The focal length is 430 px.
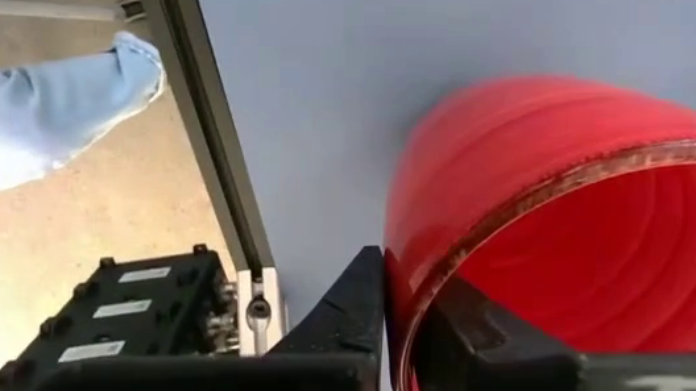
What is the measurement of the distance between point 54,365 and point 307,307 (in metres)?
0.181

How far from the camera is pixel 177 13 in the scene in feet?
0.478

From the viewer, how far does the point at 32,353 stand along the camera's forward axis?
27.6 cm

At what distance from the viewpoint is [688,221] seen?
113 millimetres

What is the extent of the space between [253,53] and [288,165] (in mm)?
44

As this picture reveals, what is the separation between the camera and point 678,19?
0.459 ft

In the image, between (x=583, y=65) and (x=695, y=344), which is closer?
(x=695, y=344)

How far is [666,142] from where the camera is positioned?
6.4cm

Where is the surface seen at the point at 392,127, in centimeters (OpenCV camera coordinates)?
(1.7, -2.6, 16.2)

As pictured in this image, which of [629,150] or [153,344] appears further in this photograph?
[153,344]

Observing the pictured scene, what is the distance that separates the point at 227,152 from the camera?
167mm

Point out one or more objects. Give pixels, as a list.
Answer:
- red coffee mug (575, 199)

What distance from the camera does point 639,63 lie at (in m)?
0.147

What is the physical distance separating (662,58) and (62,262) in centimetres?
146.2

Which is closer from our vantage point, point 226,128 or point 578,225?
point 578,225

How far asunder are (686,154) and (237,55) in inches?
5.28

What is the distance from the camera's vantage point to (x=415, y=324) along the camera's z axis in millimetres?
77

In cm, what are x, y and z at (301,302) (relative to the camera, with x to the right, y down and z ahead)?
(-2.2, 5.1, 20.1)
